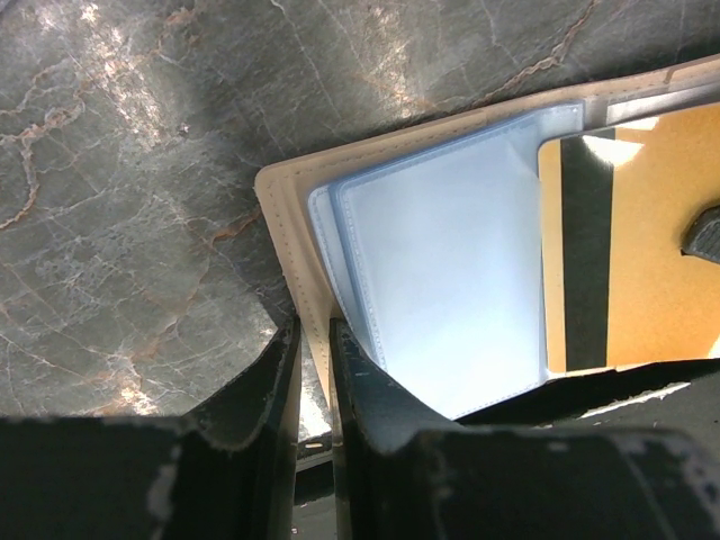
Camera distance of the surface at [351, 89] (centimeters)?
11.4 centimeters
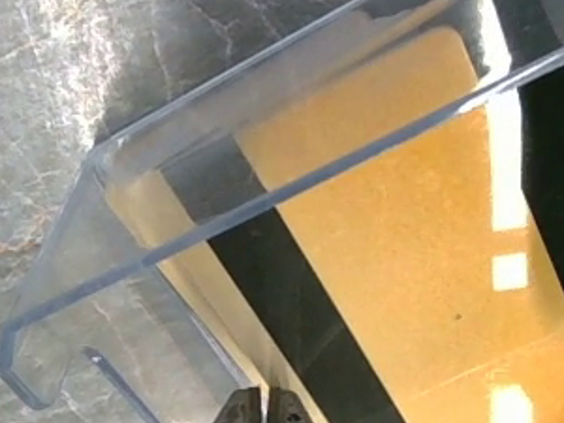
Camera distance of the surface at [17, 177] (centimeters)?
15.8 centimeters
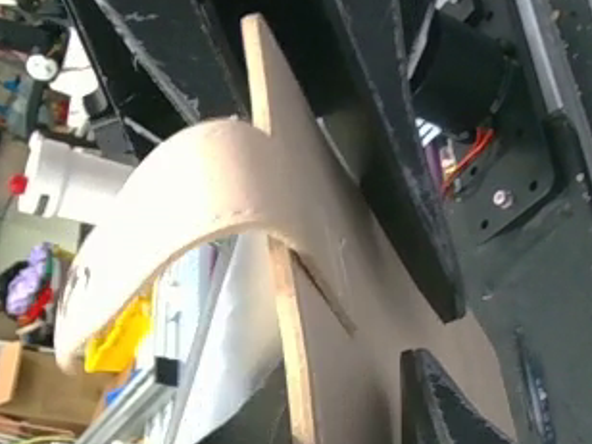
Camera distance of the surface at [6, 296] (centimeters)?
404.5 centimeters
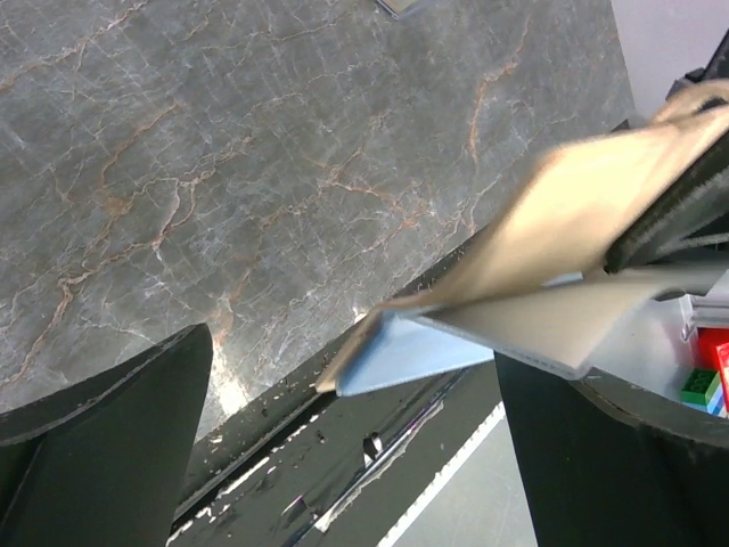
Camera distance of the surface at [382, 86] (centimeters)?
36.8 centimeters
